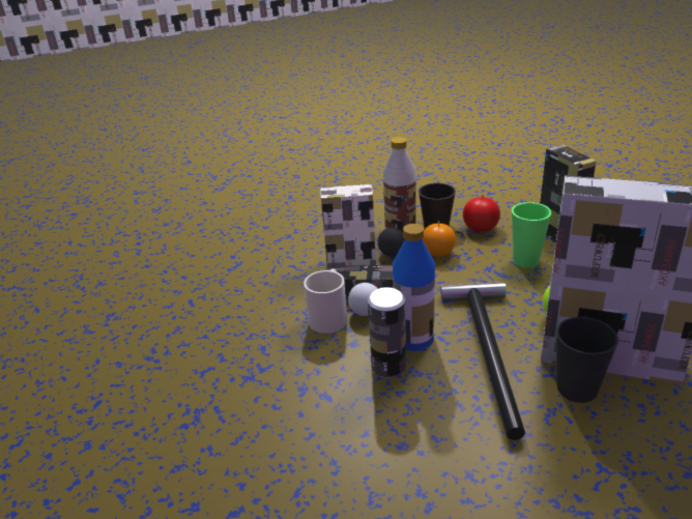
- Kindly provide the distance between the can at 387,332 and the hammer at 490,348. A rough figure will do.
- 17 cm.
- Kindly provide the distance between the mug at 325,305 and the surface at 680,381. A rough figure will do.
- 54 cm.
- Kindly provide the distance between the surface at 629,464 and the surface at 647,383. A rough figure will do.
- 16 cm.
